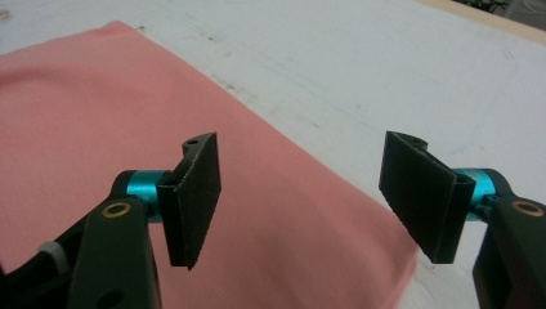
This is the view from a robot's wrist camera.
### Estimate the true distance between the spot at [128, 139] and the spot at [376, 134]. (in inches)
6.8 in

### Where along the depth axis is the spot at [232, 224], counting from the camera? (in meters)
0.152 m

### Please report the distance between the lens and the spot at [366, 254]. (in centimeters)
14.7 cm

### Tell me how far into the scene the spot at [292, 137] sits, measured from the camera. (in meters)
0.194 m

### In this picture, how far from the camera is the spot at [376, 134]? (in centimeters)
19.7 cm

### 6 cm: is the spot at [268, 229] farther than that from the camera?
yep

